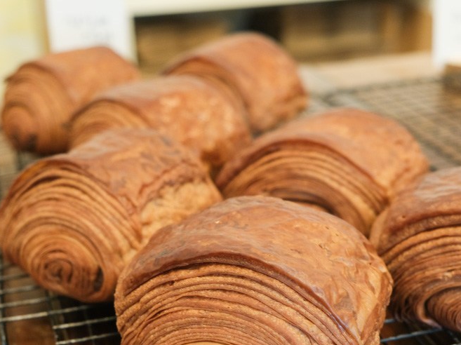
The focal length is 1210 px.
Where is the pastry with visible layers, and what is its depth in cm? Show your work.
Location: (253, 308)
Edges: (118, 324), (389, 294)
Size in pixels = √((389 - 118)² + (324 - 294)²) = 273 px
Actual size ≈ 9.5 cm
Depth = focal length × actual size / size in pixels = 1210 × 9.5 / 273 = 42.1 cm
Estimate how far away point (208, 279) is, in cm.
41.9
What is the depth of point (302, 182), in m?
0.522
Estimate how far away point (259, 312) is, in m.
0.412
